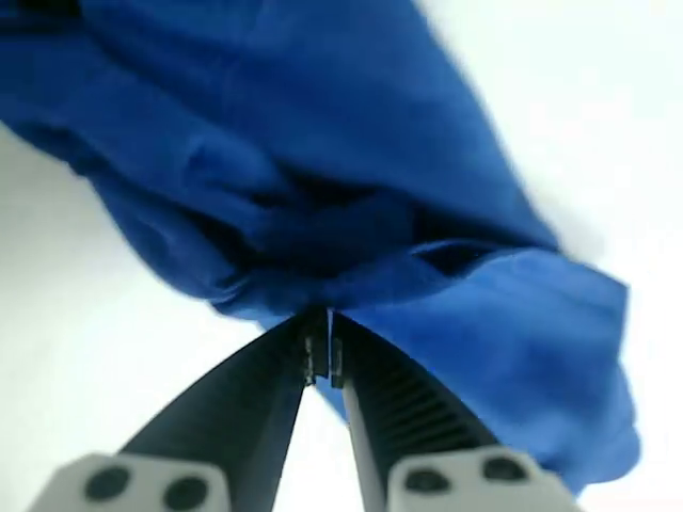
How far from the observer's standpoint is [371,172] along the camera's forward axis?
146mm

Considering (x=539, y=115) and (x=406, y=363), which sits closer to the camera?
(x=406, y=363)

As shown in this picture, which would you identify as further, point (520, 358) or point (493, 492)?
point (520, 358)

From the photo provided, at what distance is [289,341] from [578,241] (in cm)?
12.4

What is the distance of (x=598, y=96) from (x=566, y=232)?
49 mm

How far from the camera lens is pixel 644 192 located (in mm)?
181

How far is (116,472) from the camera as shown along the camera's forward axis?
0.07 metres

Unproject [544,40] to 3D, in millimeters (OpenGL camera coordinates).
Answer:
(70, 70, -162)

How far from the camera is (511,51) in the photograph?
0.16m

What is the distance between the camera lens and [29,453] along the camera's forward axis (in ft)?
0.58

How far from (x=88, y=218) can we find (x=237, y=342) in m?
0.07

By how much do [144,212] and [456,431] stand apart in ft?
0.32

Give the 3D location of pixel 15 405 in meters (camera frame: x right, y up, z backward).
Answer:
(-0.112, -0.055, -0.170)

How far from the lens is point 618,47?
165 millimetres

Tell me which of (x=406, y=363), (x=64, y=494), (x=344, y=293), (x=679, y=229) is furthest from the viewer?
(x=679, y=229)

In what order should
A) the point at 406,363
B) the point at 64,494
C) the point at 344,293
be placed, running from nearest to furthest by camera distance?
1. the point at 64,494
2. the point at 406,363
3. the point at 344,293

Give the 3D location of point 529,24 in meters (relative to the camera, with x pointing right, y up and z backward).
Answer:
(0.064, 0.074, -0.160)

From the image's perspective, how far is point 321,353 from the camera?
0.13 meters

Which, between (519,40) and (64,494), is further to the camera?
(519,40)

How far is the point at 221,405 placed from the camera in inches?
3.70

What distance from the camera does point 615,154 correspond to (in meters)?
0.17

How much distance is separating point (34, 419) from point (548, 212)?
0.20 meters

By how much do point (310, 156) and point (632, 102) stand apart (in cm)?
11.9
